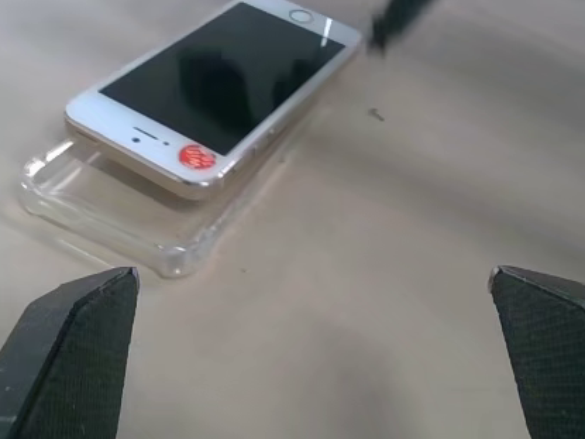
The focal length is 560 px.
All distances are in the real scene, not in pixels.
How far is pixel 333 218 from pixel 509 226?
59 millimetres

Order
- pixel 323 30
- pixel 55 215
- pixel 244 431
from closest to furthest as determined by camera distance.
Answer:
pixel 244 431, pixel 55 215, pixel 323 30

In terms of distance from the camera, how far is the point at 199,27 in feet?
0.71

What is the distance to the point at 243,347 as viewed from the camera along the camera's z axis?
13.3 centimetres

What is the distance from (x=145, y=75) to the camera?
0.609 ft

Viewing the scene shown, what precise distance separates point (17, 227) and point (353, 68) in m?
0.16

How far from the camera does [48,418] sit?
6.0 centimetres

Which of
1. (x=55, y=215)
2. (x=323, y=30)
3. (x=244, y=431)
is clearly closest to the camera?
(x=244, y=431)

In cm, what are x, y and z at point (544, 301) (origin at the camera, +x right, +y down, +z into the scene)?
(3.7, 1.2, 8.3)

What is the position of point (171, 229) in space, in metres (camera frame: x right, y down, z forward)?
(-0.035, 0.003, 0.158)

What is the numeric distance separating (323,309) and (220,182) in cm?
4.7

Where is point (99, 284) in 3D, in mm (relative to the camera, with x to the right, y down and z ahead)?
(-29, 10, 83)

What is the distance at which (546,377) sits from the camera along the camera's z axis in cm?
8.3

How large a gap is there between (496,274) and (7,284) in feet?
0.37

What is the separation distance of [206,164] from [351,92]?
0.09m

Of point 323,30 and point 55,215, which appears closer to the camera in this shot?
point 55,215

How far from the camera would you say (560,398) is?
0.08 meters

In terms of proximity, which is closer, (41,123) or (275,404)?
(275,404)

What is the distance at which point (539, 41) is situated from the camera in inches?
11.53

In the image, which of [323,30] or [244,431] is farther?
[323,30]

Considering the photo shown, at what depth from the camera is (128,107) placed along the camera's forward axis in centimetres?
17.2

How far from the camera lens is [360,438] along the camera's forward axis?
4.71 inches

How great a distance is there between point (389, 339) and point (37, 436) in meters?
0.10
